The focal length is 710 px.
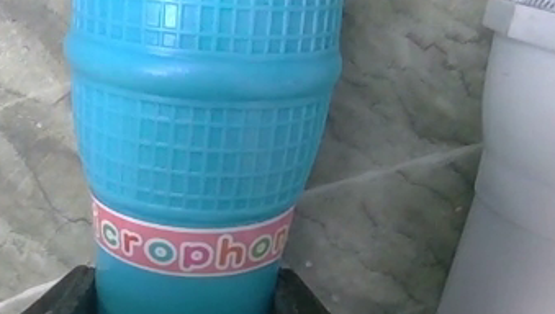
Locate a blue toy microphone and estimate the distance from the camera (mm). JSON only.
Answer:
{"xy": [205, 46], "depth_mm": 99}

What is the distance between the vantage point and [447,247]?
15.9cm

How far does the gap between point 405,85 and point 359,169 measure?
20mm

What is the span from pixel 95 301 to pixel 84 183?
0.036 metres

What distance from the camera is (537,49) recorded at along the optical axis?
0.372 feet

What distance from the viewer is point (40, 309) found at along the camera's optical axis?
11.0 cm

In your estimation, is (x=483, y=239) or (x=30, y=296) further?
(x=30, y=296)

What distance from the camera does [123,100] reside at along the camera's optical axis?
0.103 meters

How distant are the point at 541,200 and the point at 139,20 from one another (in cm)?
7.1

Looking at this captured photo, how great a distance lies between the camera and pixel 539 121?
116mm

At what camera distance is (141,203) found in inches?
4.27

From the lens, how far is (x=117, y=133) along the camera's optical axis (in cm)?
10.5

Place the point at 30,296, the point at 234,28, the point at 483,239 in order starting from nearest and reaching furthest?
the point at 234,28 < the point at 483,239 < the point at 30,296

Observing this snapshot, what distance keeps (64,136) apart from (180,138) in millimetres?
55

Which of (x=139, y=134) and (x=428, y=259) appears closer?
(x=139, y=134)

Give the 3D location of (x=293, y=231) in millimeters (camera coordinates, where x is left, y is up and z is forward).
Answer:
(-3, -16, 156)

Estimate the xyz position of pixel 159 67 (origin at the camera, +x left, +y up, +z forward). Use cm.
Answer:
(1.7, 1.2, 9.9)

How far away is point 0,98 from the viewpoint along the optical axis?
0.478ft
